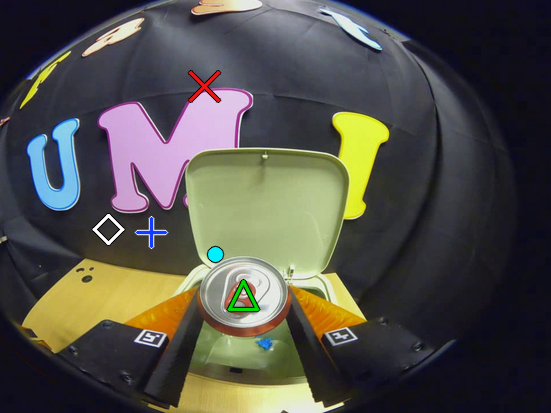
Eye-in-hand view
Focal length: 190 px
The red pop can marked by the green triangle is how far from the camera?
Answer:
Roughly 9.5 centimeters.
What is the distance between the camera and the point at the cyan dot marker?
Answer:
Roughly 23.6 centimeters.
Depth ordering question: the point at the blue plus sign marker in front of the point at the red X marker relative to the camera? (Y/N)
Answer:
N.
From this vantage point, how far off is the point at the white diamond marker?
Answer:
Roughly 36.9 centimeters.
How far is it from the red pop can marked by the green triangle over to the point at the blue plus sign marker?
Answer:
Roughly 43.3 centimeters.
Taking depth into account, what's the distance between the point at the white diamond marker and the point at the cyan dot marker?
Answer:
Roughly 41.7 centimeters.
